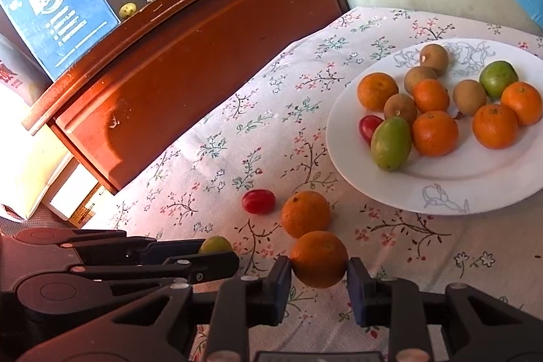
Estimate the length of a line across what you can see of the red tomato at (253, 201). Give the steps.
Physical size ≈ 2.7 cm
Edges: (241, 201), (275, 201)
Apparent size = 275 - 241 = 34 px
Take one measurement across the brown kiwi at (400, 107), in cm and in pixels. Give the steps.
Physical size ≈ 2.5 cm
Edges: (385, 103), (417, 112)
Apparent size = √((417 - 385)² + (112 - 103)²) = 33 px
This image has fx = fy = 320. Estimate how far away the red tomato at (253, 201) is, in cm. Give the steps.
Depth = focal length × physical size / apparent size = 320 × 2.7 / 34 = 25.4 cm
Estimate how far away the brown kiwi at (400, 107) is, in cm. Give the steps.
Depth = focal length × physical size / apparent size = 320 × 2.5 / 33 = 24.2 cm
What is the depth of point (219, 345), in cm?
6.1
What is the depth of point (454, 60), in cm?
26.5
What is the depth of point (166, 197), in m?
0.320
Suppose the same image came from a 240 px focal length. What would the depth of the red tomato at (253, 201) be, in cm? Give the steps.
Depth = focal length × physical size / apparent size = 240 × 2.7 / 34 = 19.1 cm
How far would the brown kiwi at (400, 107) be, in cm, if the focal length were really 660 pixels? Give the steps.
Depth = focal length × physical size / apparent size = 660 × 2.5 / 33 = 50.0 cm
